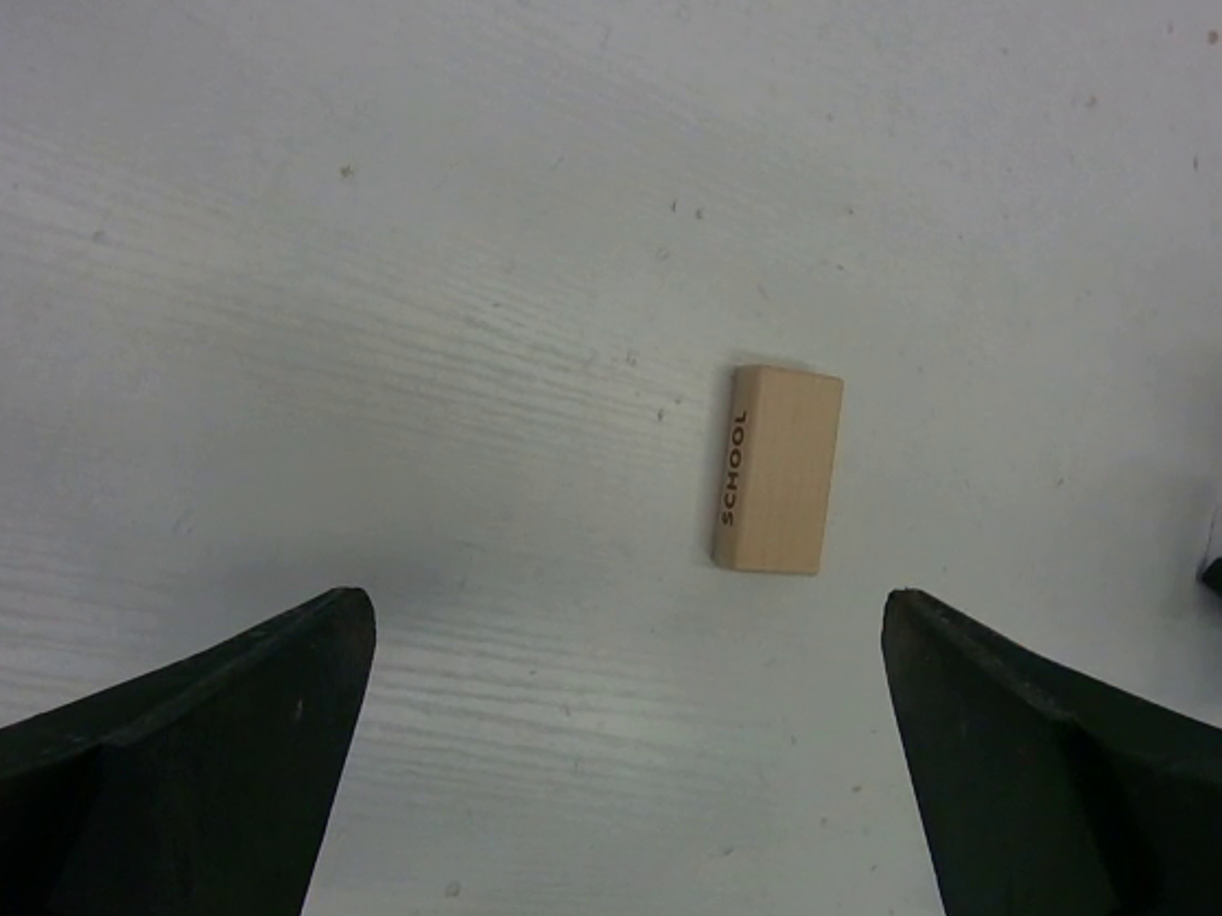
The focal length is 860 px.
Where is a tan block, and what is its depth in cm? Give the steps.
Position in the image: (785, 414)
Edge pixels: (764, 571), (790, 369)
Span in the image = sqrt((790 - 764)^2 + (571 - 369)^2) = 204 px
Real span: about 5.8 cm
Distance from the camera = focal length * real span / span in the image = 860 * 5.8 / 204 = 24.5 cm
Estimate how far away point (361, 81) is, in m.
0.20
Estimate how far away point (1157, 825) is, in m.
0.07
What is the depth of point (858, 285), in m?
0.27
